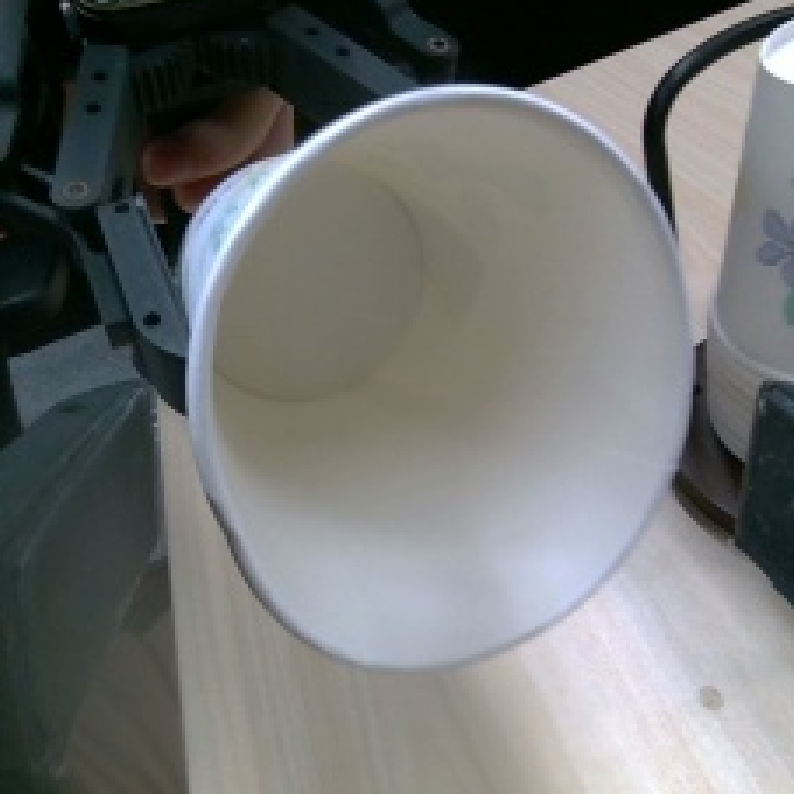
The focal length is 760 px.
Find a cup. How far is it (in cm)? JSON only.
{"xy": [438, 372], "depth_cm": 15.4}
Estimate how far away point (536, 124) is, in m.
0.092
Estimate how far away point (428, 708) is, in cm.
22.6
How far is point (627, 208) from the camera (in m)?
0.097
